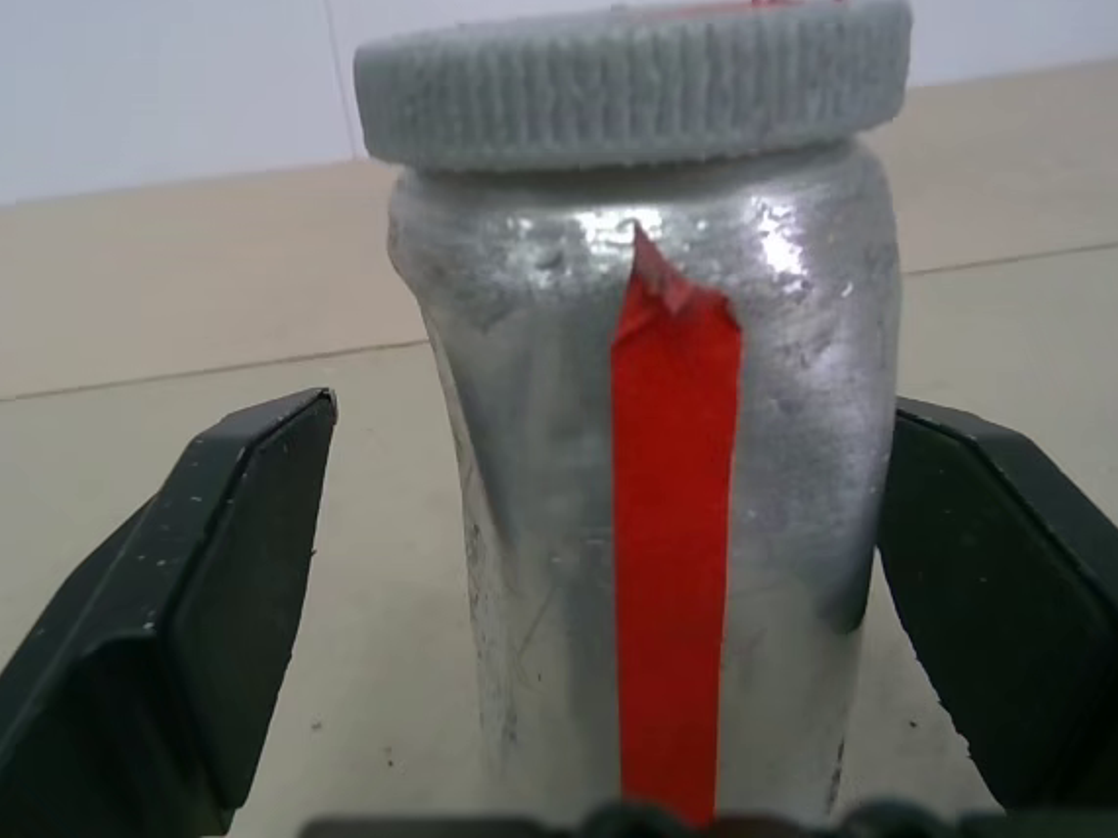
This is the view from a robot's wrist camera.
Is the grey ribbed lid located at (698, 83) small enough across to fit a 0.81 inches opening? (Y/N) Y.
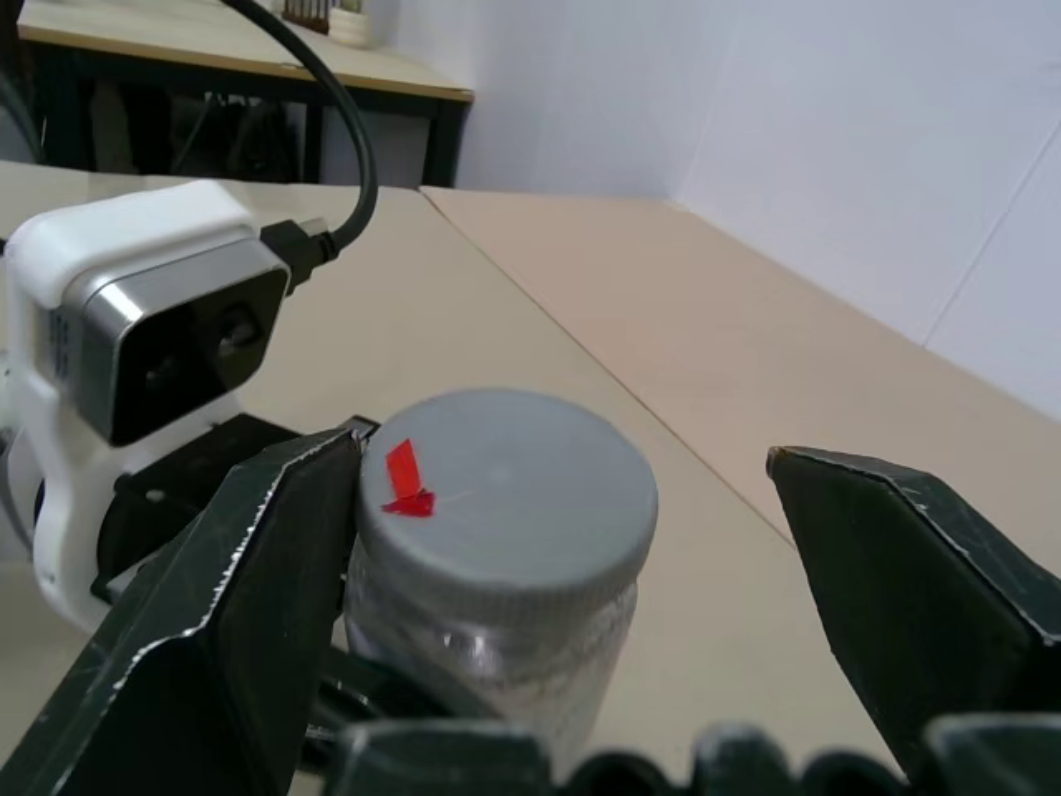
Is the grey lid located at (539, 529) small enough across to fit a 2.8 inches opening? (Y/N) Y.
